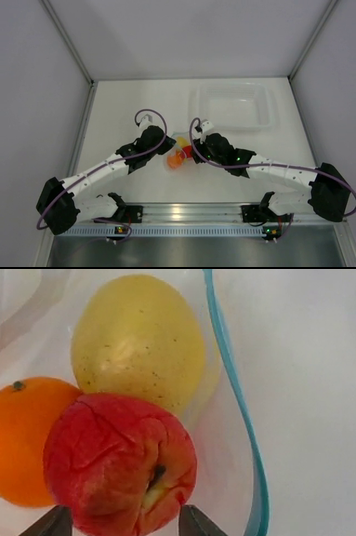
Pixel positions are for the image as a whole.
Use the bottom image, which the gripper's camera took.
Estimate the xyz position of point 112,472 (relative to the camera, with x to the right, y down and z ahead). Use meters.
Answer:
(-0.025, 0.027, 0.162)

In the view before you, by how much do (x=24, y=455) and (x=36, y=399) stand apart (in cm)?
3.2

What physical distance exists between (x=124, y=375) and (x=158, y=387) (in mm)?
19

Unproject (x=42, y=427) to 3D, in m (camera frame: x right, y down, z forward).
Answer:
(-0.071, 0.013, 0.218)

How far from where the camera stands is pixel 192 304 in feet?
0.981

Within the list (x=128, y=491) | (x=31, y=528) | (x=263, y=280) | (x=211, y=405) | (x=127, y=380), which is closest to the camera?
(x=31, y=528)

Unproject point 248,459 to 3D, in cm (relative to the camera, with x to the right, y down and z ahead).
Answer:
(4.3, 3.6, 26.5)

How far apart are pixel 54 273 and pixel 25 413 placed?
139mm

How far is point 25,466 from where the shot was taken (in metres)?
0.216

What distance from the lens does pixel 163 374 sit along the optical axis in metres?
0.226

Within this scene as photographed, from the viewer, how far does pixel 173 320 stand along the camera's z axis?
23.4 cm

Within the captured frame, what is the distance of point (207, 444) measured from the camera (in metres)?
0.270

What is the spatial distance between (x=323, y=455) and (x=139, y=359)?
12.6 cm

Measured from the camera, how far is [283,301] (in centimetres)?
29.2

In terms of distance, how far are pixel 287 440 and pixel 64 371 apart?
0.156 meters

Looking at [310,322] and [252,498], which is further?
[310,322]

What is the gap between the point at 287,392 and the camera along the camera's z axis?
275 mm

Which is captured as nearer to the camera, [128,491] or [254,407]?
[128,491]

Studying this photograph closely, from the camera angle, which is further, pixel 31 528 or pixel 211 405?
pixel 211 405

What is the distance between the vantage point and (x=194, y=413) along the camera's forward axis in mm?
277

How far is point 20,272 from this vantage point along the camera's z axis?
32.0 centimetres

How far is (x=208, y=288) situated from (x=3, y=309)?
0.492 ft

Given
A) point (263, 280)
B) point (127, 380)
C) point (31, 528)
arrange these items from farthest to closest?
point (263, 280)
point (127, 380)
point (31, 528)
